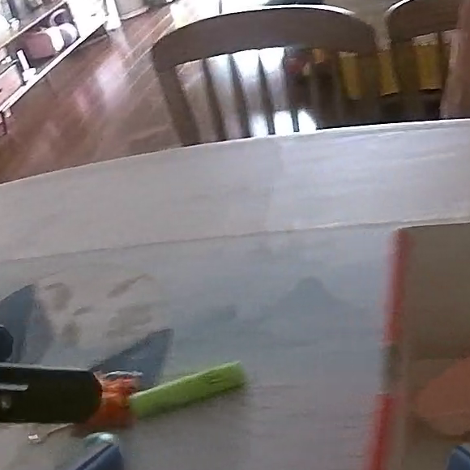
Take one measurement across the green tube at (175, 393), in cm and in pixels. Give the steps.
Physical span ≈ 8.3 cm
Opposite edges: (129, 408), (244, 372)
Span in pixels = √((244 - 129)² + (408 - 372)²) = 121 px
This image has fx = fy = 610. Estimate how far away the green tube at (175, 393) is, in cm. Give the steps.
Depth = focal length × physical span / span in pixels = 610 × 8.3 / 121 = 41.8 cm
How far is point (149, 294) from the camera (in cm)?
50.9
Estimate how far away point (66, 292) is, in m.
0.54
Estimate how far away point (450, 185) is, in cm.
53.1
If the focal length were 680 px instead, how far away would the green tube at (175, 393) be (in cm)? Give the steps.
Depth = focal length × physical span / span in pixels = 680 × 8.3 / 121 = 46.6 cm
